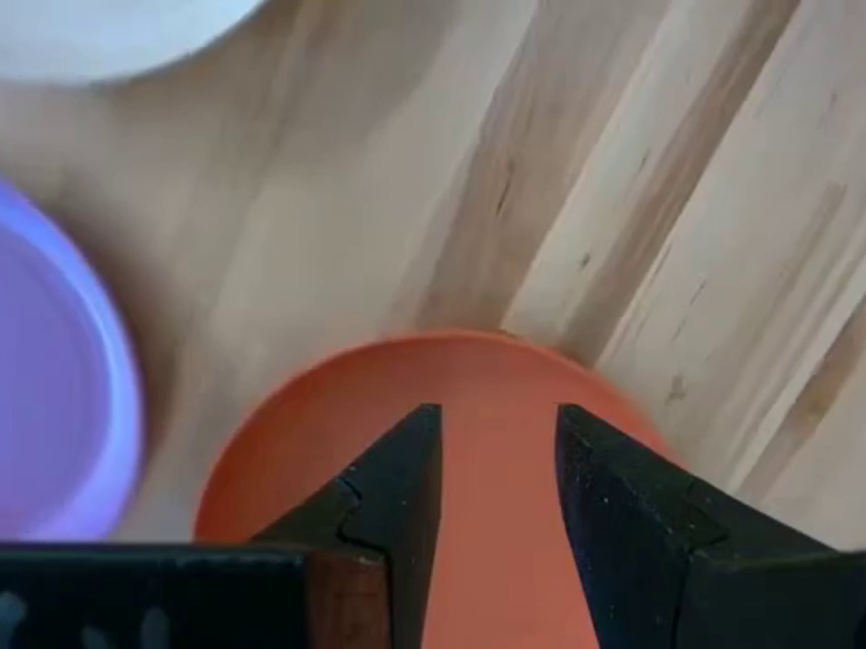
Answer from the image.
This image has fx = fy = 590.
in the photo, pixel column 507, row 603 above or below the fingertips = below
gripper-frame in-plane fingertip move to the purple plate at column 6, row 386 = left 19.1 cm and down 4.6 cm
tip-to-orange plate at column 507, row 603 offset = right 1.4 cm, down 15.3 cm and forward 11.1 cm
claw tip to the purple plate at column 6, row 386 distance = 22.8 cm
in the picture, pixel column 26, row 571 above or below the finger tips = below
